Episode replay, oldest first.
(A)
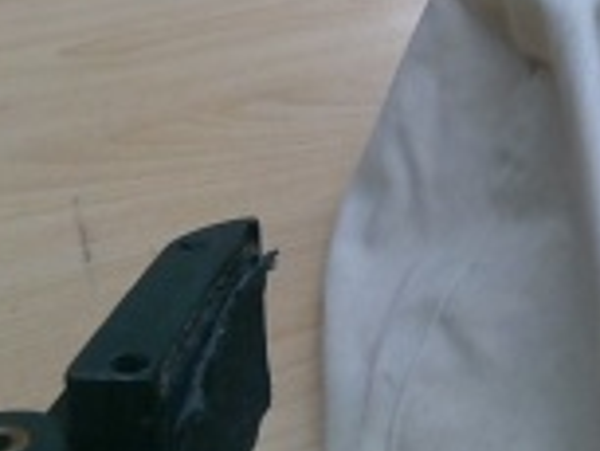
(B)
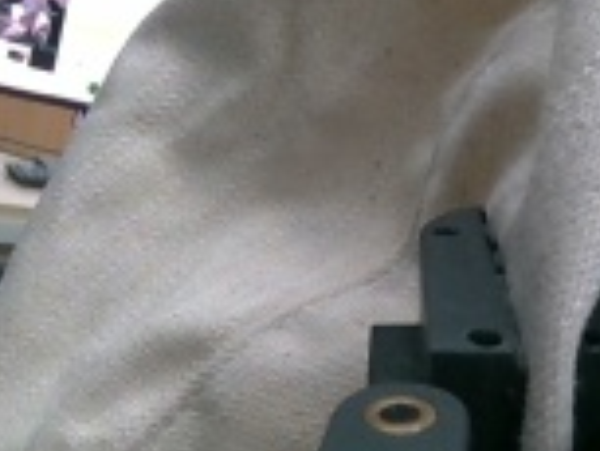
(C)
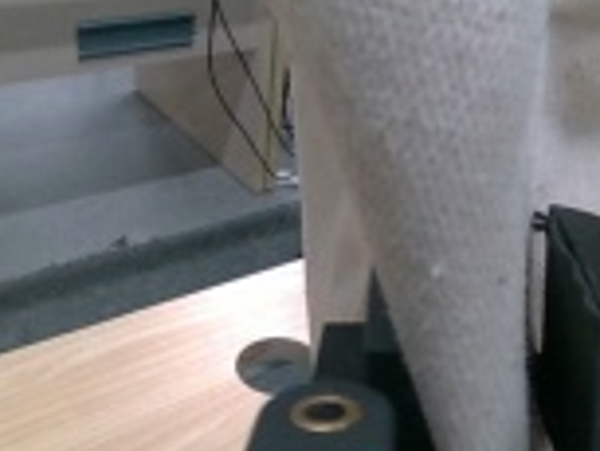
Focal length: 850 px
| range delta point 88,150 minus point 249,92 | 10.1 inches |
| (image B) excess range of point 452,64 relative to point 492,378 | 3.2 inches |
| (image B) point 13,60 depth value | 71.7 inches |
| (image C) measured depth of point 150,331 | 20.4 inches |
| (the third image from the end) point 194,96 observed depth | 13.4 inches |
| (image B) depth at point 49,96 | 74.0 inches |
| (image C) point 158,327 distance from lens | 20.5 inches |
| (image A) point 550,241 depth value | 8.5 inches |
